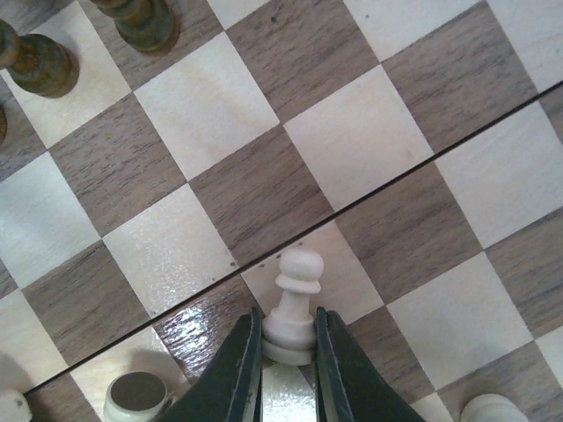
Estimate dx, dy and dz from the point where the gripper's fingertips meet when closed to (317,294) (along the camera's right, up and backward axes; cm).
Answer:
(0.8, 1.0, -0.1)

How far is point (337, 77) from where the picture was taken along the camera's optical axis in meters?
0.092

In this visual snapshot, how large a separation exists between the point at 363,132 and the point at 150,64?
0.202 feet

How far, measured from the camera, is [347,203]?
0.094 meters

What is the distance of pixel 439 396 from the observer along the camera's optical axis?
0.320ft

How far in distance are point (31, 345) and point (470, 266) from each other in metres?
0.130

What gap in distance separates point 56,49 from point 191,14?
3.6 cm

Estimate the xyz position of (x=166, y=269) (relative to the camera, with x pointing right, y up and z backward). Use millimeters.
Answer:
(-32, -17, -99)

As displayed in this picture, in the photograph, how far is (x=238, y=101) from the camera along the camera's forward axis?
0.094 metres

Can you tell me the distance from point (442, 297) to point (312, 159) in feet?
0.172

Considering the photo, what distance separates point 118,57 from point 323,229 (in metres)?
0.075

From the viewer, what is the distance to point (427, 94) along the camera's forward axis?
91 mm

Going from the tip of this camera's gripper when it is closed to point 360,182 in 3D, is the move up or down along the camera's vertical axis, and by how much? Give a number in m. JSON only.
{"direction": "up", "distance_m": 0.041}

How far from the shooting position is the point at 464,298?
95 mm

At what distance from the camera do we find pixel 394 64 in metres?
0.091

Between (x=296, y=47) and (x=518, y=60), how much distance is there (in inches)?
2.28

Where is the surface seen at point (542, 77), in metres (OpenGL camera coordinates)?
(0.069, 0.035, -0.088)

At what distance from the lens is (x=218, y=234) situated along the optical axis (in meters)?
0.097

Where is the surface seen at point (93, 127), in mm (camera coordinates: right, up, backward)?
(-52, 24, -97)

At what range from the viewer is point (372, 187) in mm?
93

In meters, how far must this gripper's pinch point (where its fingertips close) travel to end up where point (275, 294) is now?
0.011

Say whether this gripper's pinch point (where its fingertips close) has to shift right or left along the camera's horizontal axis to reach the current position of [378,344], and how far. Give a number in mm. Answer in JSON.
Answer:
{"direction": "right", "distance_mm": 26}
